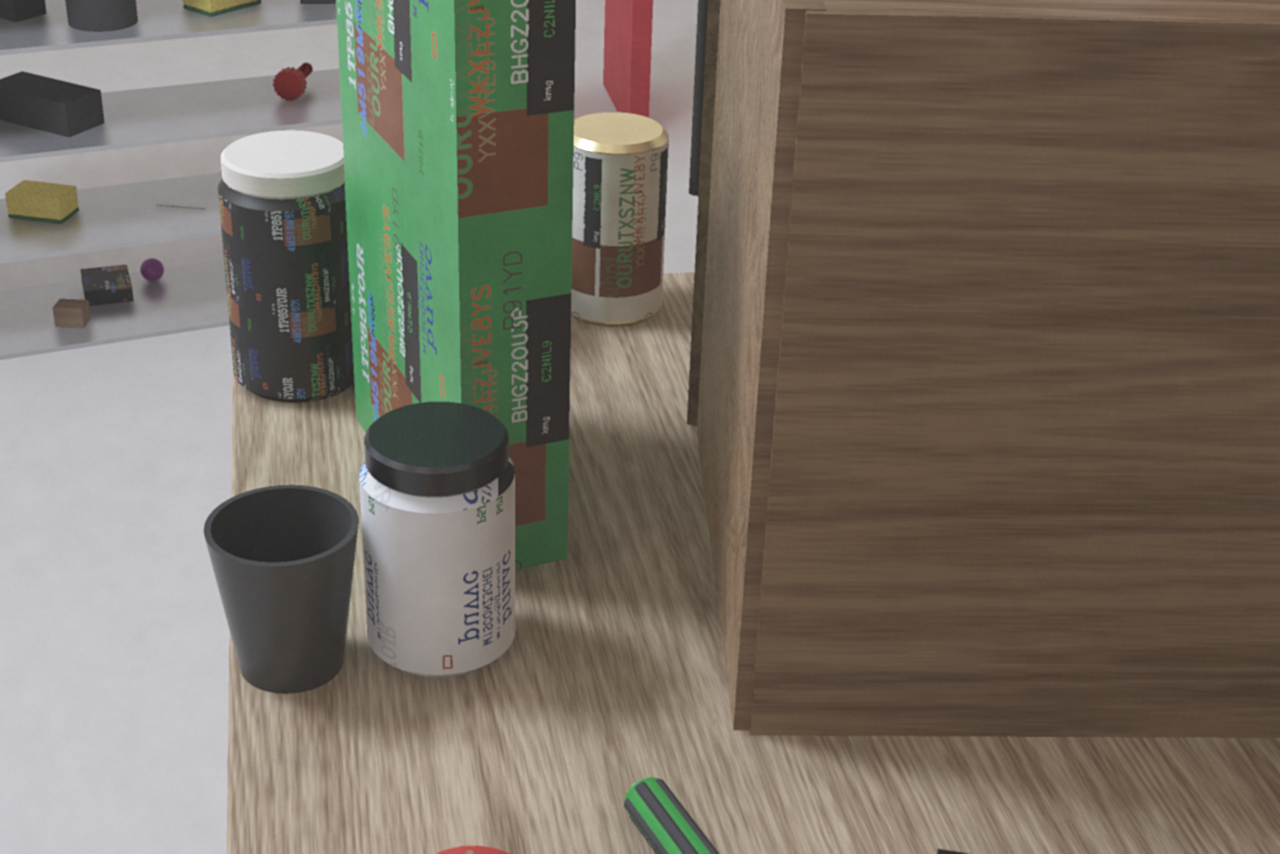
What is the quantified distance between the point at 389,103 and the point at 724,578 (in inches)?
10.89

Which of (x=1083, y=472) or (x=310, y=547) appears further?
(x=310, y=547)

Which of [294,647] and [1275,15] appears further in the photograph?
[294,647]

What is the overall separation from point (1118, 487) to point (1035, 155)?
15.3 centimetres

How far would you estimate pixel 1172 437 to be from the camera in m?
0.738

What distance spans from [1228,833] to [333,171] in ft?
1.871

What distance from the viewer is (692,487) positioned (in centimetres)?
98.9

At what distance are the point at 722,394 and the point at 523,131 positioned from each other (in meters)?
0.166

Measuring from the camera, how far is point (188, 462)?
2.433 metres

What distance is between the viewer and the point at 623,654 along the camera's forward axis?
2.803 ft

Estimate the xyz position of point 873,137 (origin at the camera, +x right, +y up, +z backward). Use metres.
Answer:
(0.086, 0.106, -0.671)

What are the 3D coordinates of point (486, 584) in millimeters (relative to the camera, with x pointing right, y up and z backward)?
(-68, -70, -813)

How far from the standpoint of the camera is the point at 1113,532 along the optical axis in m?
0.759

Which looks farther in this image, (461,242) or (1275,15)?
(461,242)

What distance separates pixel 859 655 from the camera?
2.578 ft

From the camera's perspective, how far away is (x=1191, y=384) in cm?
72.6

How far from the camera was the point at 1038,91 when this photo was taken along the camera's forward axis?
66.4 cm
